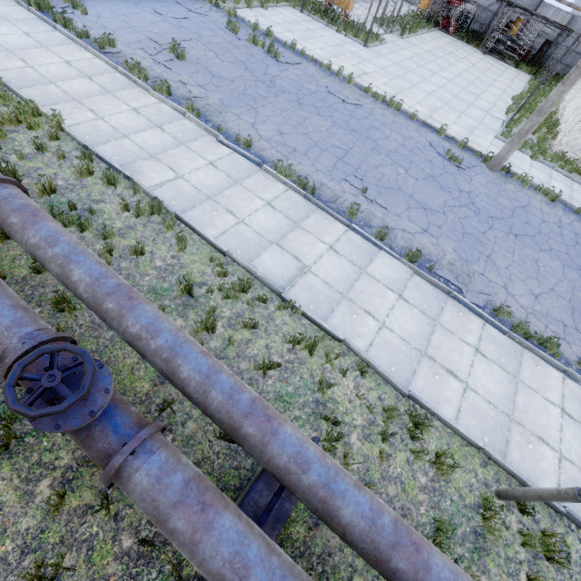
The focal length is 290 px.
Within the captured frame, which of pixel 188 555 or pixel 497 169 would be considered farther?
pixel 497 169

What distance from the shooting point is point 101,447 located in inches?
115

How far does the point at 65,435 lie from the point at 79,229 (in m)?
3.68

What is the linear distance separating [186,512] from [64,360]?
77.3 inches

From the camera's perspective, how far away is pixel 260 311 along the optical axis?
5660 mm

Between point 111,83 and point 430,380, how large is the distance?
11.9m

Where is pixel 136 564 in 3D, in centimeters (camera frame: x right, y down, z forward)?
(-180, 320, 340)

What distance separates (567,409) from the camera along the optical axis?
20.1ft

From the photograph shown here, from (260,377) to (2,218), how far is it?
4.44 meters

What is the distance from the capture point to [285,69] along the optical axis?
41.6 ft

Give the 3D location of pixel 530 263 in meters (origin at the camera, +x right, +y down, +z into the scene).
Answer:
(7.31, -0.82, 8.84)

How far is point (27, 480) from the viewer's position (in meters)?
3.57

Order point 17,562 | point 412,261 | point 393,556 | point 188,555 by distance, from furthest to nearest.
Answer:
point 412,261 > point 17,562 > point 393,556 > point 188,555

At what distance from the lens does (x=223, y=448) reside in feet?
13.9

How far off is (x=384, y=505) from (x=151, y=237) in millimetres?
5966

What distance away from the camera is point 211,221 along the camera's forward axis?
21.9ft

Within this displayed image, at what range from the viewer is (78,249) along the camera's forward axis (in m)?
4.07

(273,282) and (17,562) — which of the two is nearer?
(17,562)

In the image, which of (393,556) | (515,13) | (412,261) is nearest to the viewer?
(393,556)

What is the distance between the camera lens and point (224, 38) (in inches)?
511

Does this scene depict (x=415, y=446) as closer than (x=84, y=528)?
No

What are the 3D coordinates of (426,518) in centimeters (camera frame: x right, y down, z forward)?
(204, 344, 437)

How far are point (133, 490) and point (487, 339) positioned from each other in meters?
7.23
